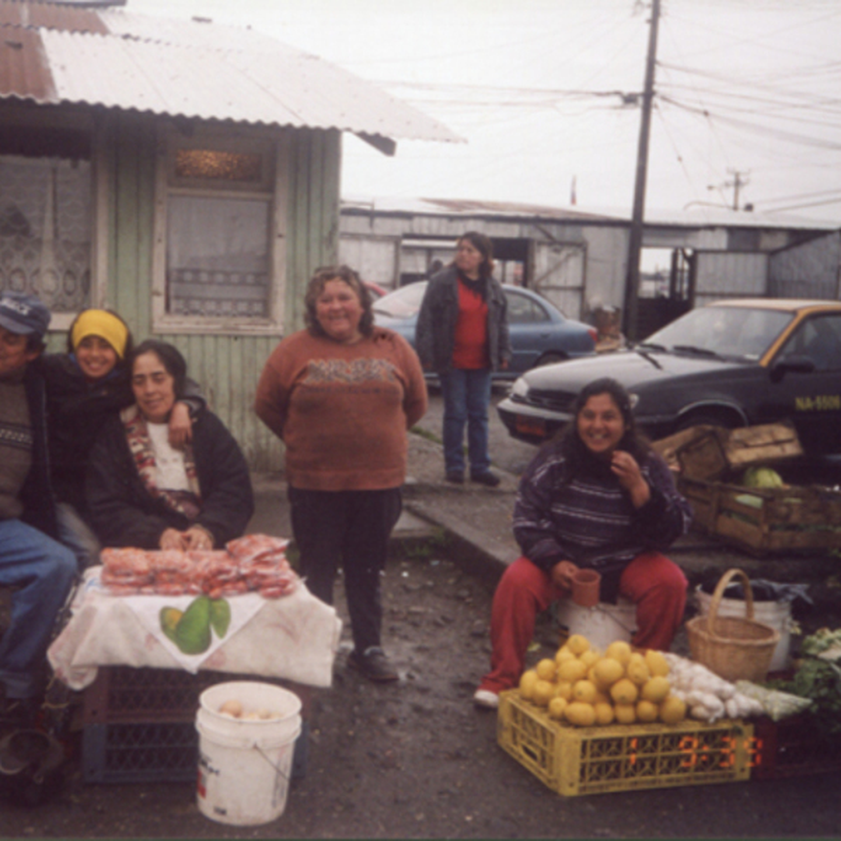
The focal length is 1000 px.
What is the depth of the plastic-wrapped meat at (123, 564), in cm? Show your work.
Edges: (102, 570), (152, 570)
Real size ≈ 18.2 cm
Apparent size = 152 − 102 = 50 px
Distance = focal length × real size ÷ apparent size = 1000 × 18.2 ÷ 50 = 364.0 cm
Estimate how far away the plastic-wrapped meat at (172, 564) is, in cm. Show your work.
Edges: (152, 563), (193, 563)
Real size ≈ 14.8 cm
Apparent size = 193 − 152 = 41 px
Distance = focal length × real size ÷ apparent size = 1000 × 14.8 ÷ 41 = 361.0 cm
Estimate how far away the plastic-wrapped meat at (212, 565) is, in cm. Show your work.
Edges: (191, 569), (237, 566)
Real size ≈ 16.7 cm
Apparent size = √((237 − 191)² + (569 − 566)²) = 46 px
Distance = focal length × real size ÷ apparent size = 1000 × 16.7 ÷ 46 = 363.0 cm
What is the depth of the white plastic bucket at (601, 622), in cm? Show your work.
Edges: (558, 624), (637, 624)
Real size ≈ 34.5 cm
Apparent size = 637 − 558 = 79 px
Distance = focal length × real size ÷ apparent size = 1000 × 34.5 ÷ 79 = 436.7 cm
